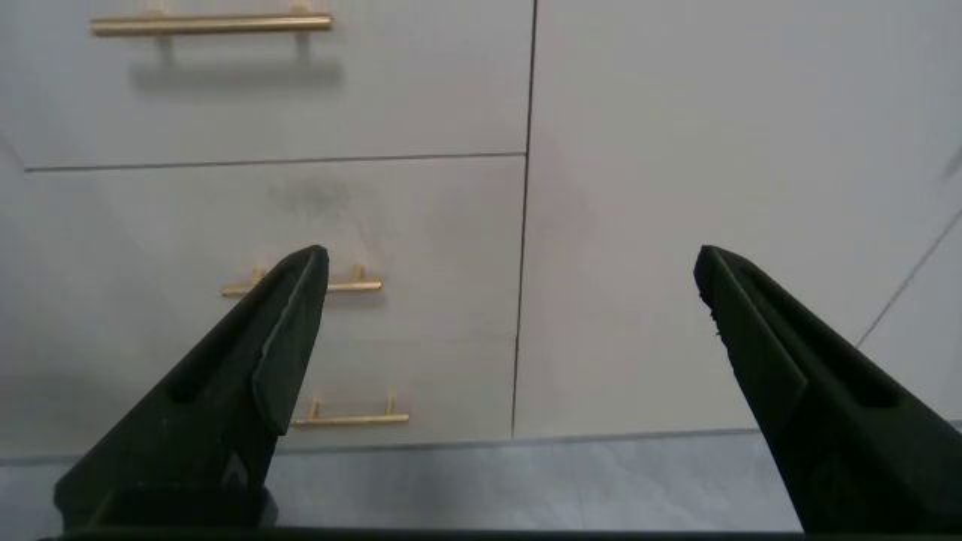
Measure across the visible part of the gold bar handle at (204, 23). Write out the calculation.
Actual size ~ 14.1 cm
Edge pixels: (90, 26), (332, 21)
Apparent size = sqrt((332 - 90)**2 + (26 - 21)**2) = 242 px
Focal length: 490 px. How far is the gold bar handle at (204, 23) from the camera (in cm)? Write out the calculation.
Depth = focal length * actual size / apparent size = 490 * 14.1 / 242 = 28.5 cm
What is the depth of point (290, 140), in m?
0.375
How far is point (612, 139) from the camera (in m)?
0.390
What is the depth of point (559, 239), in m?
0.459
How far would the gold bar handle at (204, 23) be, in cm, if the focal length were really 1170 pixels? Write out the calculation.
Depth = focal length * actual size / apparent size = 1170 * 14.1 / 242 = 68.2 cm
